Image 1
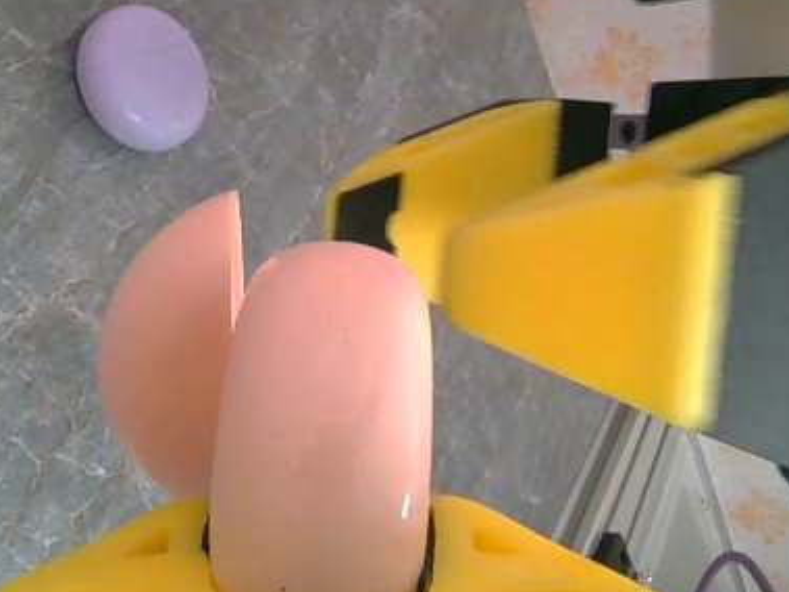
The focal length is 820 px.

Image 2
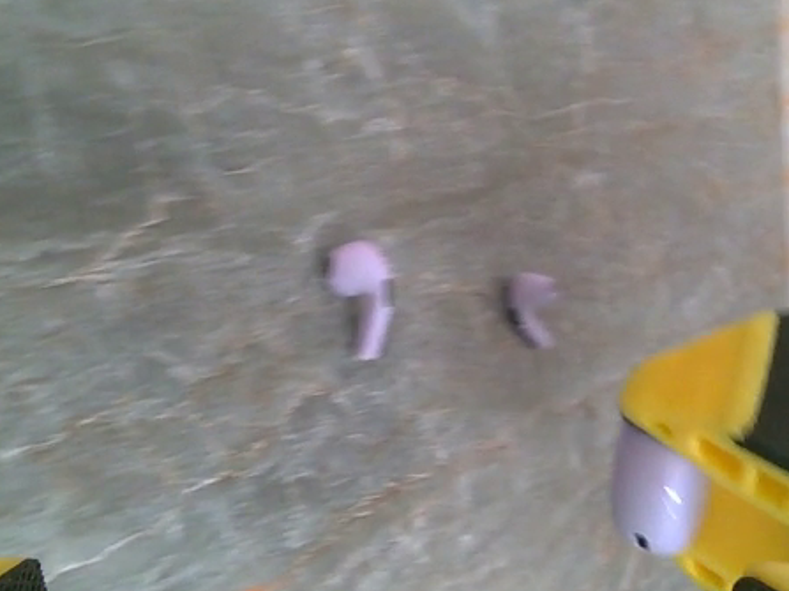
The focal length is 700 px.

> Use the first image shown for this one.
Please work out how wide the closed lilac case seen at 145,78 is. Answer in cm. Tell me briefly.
Maybe 4.7 centimetres.
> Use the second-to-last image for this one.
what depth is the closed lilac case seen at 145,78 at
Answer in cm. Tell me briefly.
Roughly 26.7 centimetres.
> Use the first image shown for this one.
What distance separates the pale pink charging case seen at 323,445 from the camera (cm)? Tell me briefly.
The depth is 6.9 centimetres.
